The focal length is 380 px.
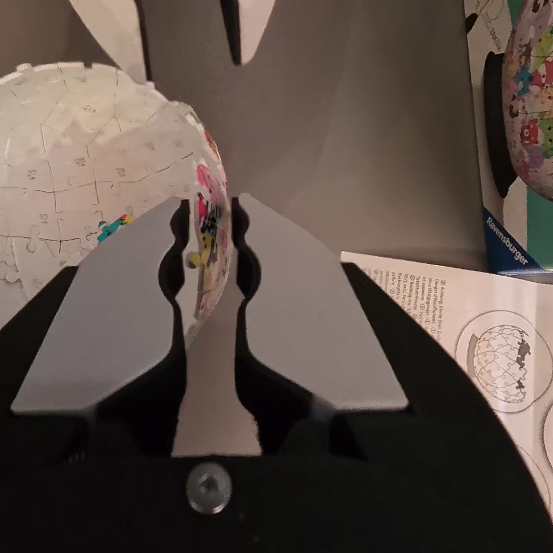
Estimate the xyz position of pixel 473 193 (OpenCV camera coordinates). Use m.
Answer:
(0.110, -0.051, 0.236)

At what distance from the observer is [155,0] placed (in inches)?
8.74

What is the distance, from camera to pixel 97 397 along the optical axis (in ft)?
0.211

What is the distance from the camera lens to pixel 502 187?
217mm

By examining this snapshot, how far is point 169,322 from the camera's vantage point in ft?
0.259

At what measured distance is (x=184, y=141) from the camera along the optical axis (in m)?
0.140

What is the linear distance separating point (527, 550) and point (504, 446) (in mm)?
14

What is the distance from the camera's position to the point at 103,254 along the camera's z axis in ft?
0.307

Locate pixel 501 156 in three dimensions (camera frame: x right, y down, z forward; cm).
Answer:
(11.5, -6.6, 21.5)

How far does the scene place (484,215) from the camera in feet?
0.770

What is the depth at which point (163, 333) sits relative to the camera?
7.6cm

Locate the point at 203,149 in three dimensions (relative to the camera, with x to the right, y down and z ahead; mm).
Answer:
(-28, -48, 134)

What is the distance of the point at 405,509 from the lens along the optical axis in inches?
2.21

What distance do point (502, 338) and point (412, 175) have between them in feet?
0.325
